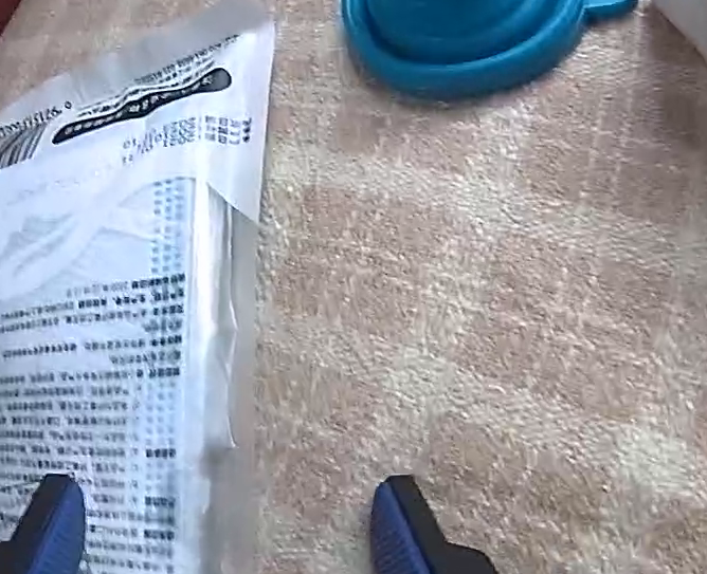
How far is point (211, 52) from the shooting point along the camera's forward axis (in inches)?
6.38

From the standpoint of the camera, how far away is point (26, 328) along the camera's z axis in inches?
5.76

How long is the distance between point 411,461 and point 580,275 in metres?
0.049

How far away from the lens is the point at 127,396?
13.1 centimetres

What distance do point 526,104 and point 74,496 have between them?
122 millimetres

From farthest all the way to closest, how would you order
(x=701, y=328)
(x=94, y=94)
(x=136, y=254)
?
(x=94, y=94) > (x=136, y=254) > (x=701, y=328)

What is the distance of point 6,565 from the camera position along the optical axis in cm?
8.1

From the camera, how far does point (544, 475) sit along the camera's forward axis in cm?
11.4

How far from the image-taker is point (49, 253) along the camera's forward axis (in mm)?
152

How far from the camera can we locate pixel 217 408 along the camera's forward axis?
5.06 inches

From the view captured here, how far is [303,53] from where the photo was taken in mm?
166

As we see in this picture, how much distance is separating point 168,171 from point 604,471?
0.114 m

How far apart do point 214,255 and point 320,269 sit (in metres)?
0.023

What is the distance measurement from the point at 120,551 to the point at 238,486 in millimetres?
29

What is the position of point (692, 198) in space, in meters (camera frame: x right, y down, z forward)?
(0.068, -0.018, 0.117)

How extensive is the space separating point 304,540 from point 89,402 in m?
0.056

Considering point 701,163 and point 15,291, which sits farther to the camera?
point 15,291

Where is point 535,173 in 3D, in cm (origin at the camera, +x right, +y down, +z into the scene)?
(3.8, -2.3, 13.2)

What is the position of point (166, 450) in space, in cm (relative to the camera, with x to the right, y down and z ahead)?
(-3.7, 3.3, 12.6)

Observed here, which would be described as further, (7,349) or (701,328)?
(7,349)

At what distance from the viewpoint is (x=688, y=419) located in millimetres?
107

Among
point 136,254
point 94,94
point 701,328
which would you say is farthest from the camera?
point 94,94

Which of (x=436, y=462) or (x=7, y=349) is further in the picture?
(x=7, y=349)
